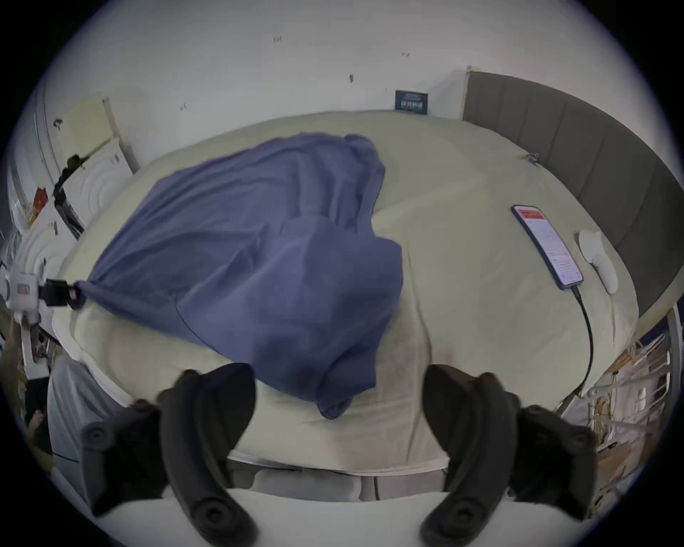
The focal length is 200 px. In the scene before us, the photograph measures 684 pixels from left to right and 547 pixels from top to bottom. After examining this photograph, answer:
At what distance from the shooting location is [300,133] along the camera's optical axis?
438 mm

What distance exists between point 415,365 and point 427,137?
50.6 centimetres

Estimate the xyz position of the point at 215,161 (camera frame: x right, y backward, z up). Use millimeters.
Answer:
(-296, -365, 262)

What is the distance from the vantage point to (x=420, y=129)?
439mm

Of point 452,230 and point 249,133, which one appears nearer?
point 452,230

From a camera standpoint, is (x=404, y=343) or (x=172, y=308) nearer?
(x=404, y=343)

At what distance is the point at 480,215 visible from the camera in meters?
0.236

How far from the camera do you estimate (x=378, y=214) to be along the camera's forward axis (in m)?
0.239

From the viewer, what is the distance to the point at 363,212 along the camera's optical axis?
0.779 feet

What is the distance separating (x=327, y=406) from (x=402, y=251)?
0.532 feet

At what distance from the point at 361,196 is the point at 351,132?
294mm

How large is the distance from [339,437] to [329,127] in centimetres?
62.5

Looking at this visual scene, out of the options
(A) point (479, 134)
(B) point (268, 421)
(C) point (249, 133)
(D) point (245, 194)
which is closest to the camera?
(B) point (268, 421)

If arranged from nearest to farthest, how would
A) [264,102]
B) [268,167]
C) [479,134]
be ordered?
[268,167] < [479,134] < [264,102]

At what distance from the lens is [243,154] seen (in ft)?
1.187

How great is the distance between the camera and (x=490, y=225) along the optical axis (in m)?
0.226

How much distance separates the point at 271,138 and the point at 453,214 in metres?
0.486

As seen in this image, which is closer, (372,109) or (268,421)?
(268,421)

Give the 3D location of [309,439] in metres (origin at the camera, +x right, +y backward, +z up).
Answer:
(-0.024, -0.116, -0.123)

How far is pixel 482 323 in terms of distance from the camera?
0.513ft

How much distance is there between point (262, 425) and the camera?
12.1 cm

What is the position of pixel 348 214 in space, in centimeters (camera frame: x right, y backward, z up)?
(0.8, -23.5, 7.1)

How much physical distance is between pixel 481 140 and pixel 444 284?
0.532 m
